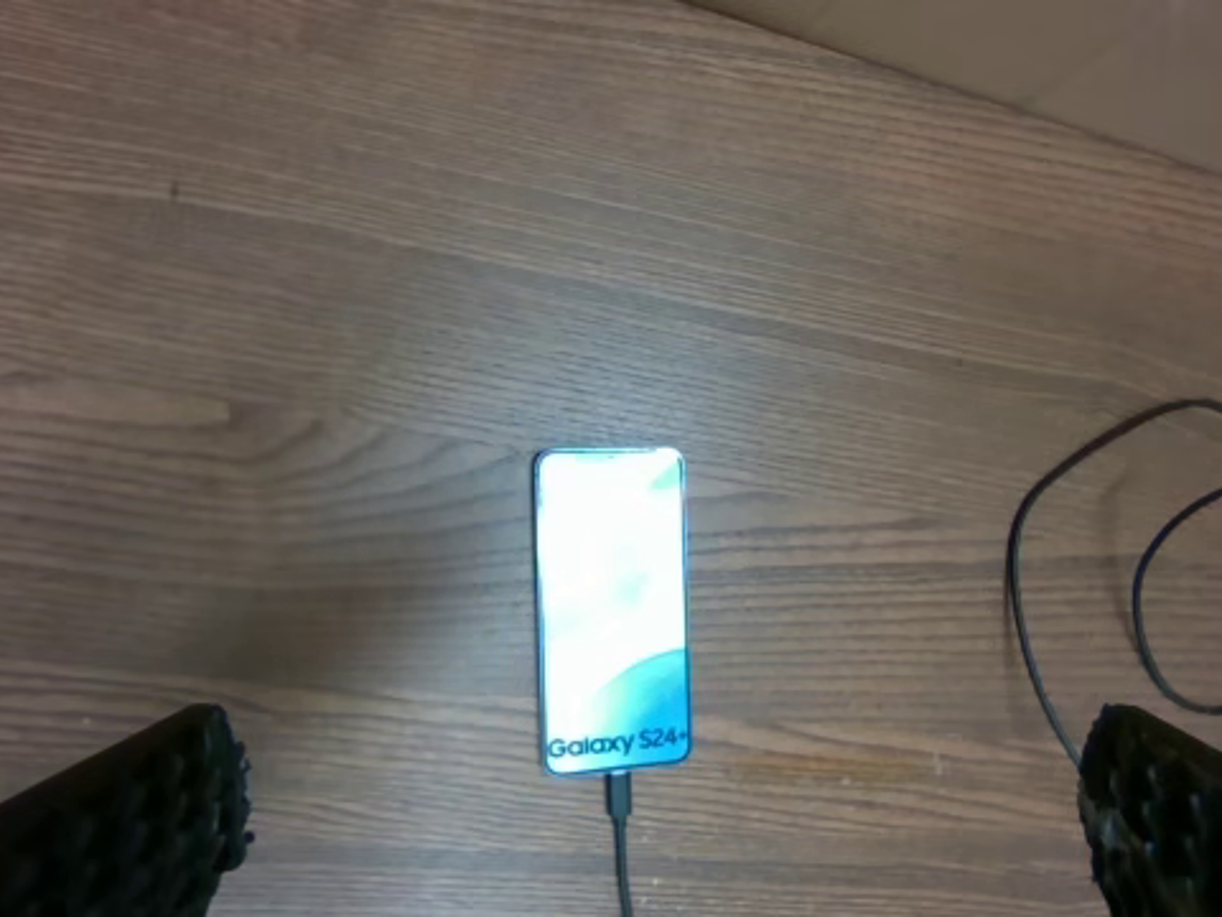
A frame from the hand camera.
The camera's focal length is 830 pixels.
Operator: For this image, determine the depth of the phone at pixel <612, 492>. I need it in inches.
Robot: approximately 16.2 inches
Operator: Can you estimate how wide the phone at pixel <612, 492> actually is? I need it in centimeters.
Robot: approximately 7.4 centimeters
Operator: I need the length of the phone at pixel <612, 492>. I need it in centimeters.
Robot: approximately 15.7 centimeters
